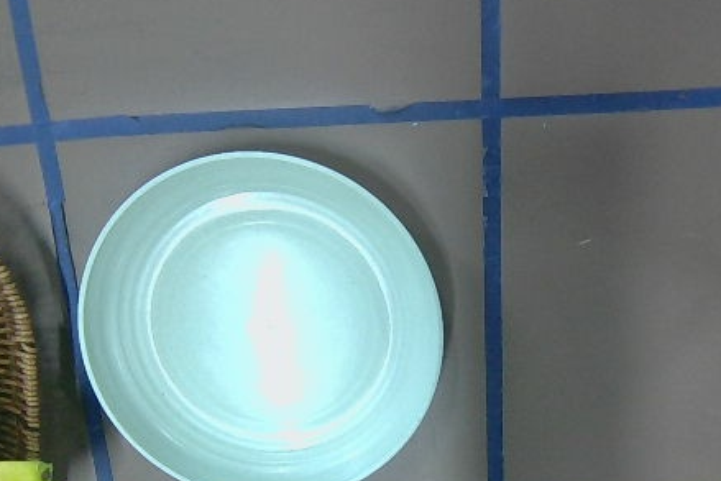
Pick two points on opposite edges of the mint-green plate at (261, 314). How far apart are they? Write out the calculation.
Physical span ~ 19.4 cm
Edges: (79, 327), (440, 327)
Span in pixels = 440 - 79 = 361 px
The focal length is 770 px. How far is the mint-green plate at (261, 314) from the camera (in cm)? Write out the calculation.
Distance from the camera = focal length * physical span / span in pixels = 770 * 19.4 / 361 = 41.4 cm
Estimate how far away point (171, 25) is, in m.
0.390
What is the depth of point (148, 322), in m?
0.426
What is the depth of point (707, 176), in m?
0.413
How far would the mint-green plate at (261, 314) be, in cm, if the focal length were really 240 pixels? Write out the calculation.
Distance from the camera = focal length * physical span / span in pixels = 240 * 19.4 / 361 = 12.9 cm
